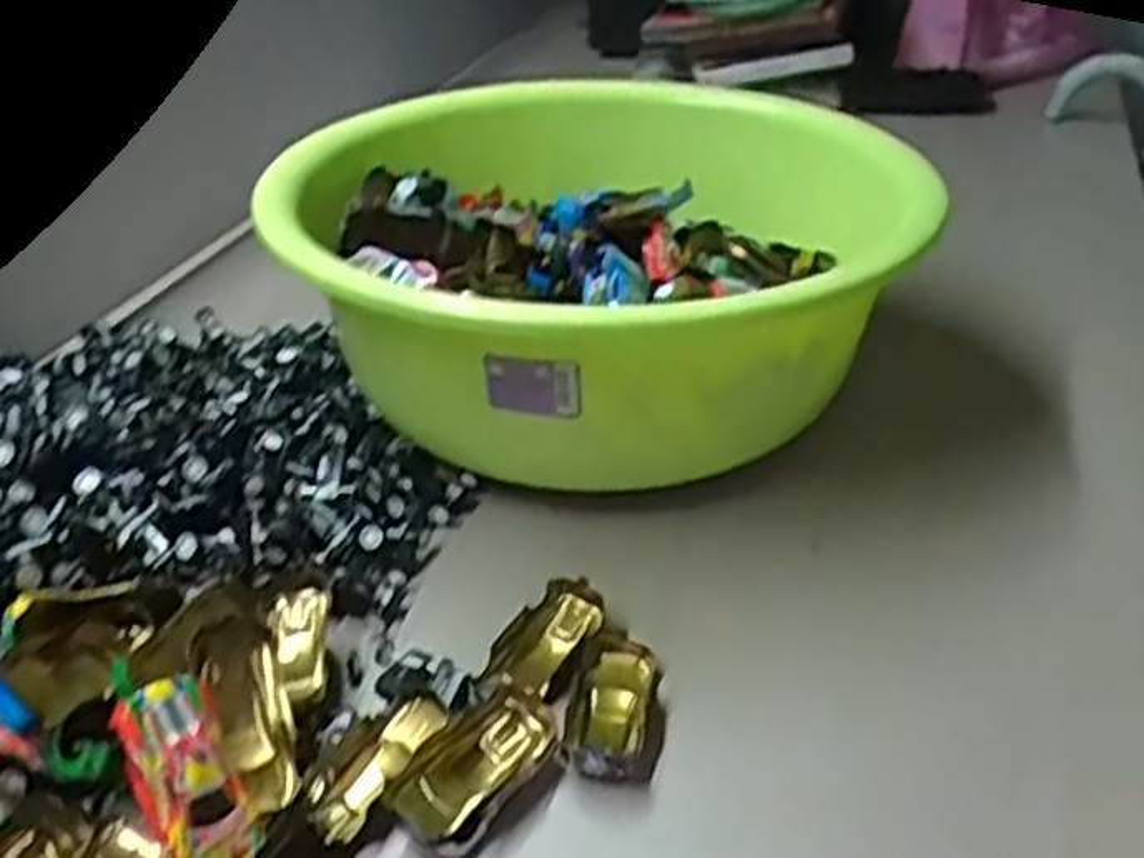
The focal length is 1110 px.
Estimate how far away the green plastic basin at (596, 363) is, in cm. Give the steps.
Edges: (250, 219), (947, 219)
Actual size ≈ 35.6 cm
Size in the image = 947 - 250 = 697 px
Distance from the camera = focal length * actual size / size in the image = 1110 * 35.6 / 697 = 56.7 cm
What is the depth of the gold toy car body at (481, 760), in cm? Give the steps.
Edges: (533, 697), (413, 837)
Actual size ≈ 6.4 cm
Size in the image = sqrt((533 - 413)^2 + (837 - 697)^2) = 184 px
Distance from the camera = focal length * actual size / size in the image = 1110 * 6.4 / 184 = 38.6 cm
